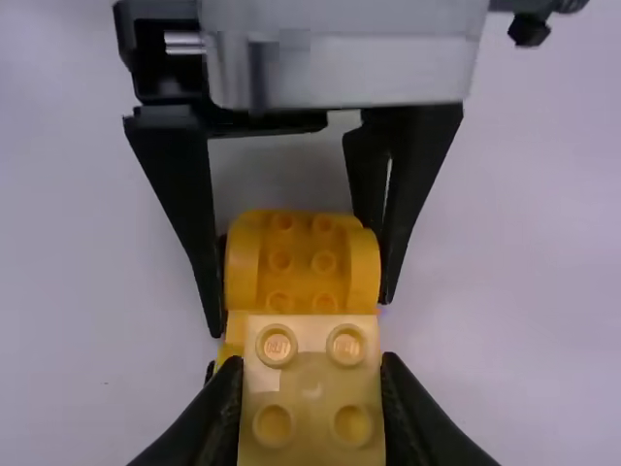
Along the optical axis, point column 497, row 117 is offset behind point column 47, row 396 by 4 in.
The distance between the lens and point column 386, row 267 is 5 in.
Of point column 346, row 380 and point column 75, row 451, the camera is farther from point column 75, row 451.
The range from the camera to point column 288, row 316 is 4 in.
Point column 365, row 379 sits 3 in from the camera.
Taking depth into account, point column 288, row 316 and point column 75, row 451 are 4 in apart.
